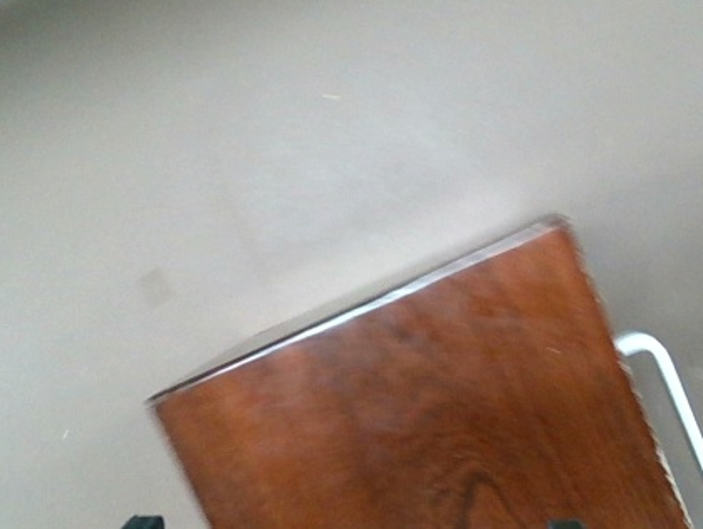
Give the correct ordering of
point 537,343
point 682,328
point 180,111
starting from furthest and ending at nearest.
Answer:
point 180,111, point 682,328, point 537,343

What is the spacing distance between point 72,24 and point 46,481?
0.42 meters

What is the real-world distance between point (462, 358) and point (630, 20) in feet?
1.14

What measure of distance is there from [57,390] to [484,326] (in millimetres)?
441

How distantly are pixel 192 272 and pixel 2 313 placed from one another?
0.19 meters

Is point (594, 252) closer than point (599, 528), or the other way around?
point (599, 528)

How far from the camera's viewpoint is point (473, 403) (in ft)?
1.16

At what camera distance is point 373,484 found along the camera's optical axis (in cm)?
36.4

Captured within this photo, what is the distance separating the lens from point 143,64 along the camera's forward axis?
1.917ft

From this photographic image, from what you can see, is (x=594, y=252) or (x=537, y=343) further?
(x=594, y=252)

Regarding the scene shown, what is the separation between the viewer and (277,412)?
36.8 centimetres

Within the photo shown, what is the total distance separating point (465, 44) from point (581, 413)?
33.3 centimetres

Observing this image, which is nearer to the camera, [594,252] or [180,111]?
[594,252]

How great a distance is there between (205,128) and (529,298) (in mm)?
349

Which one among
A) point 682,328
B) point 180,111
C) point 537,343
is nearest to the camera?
point 537,343

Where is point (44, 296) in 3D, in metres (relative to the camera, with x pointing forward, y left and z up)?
(0.607, 0.282, -0.030)

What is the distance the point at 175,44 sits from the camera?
0.58 metres

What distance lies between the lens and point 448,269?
355 millimetres

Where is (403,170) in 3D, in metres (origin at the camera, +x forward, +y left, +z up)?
(0.561, -0.045, 0.079)

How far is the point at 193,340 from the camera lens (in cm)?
59.2

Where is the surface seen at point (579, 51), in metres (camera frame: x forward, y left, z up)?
(0.538, -0.187, 0.174)

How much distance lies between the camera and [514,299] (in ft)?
1.15

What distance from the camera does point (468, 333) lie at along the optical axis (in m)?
0.35
